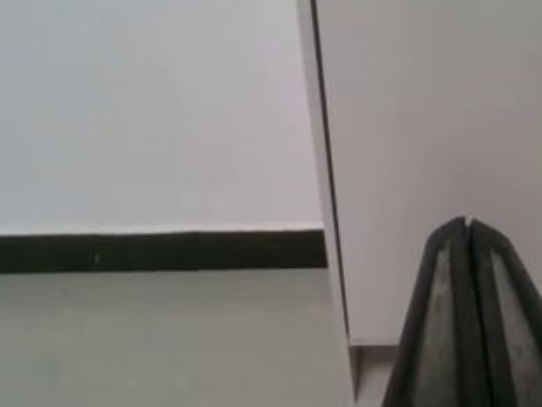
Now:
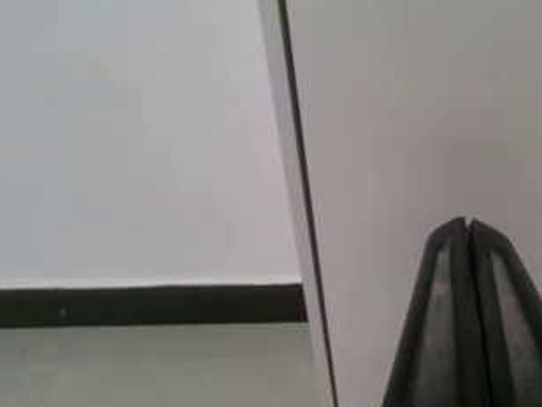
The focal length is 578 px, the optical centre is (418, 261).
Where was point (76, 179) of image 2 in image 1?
[114, 130]
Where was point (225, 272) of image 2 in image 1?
[244, 218]
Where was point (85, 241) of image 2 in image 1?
[119, 188]
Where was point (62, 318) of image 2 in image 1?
[96, 263]
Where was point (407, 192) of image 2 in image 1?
[408, 100]
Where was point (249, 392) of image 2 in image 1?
[267, 324]
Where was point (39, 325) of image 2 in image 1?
[75, 269]
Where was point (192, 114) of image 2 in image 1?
[218, 69]
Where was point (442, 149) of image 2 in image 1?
[436, 63]
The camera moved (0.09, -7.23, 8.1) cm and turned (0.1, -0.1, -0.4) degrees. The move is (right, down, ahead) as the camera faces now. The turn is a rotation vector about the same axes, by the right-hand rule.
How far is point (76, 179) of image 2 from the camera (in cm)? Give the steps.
Match in image 1: (114, 130)
Lens distortion: small
Corrected for the turn = (114, 130) rotated by (-0.1, 0.1, 0.4) degrees = (116, 129)
Disparity in y = 129 - 179 = -50 px
Pixels from centre = 129 - 261 = -132 px
Depth = (focal length * move down - pixels from centre * move ahead) / disparity = (578 * (-7.23) - (-132) * 8.1) / (-50) = (-4178.94 - (-1069.2)) / (-50) = -3109.74 / (-50) = 62.2 cm
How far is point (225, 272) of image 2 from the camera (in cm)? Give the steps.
Match in image 1: (244, 218)
Lens distortion: small
Corrected for the turn = (244, 218) rotated by (-0.1, 0.1, 0.4) degrees = (245, 218)
Disparity in y = 218 - 272 = -54 px
Pixels from centre = 218 - 261 = -43 px
Depth = (focal length * move down - pixels from centre * move ahead) / disparity = (578 * (-7.23) - (-43) * 8.1) / (-54) = (-4178.94 - (-348.3)) / (-54) = -3830.64 / (-54) = 70.9 cm
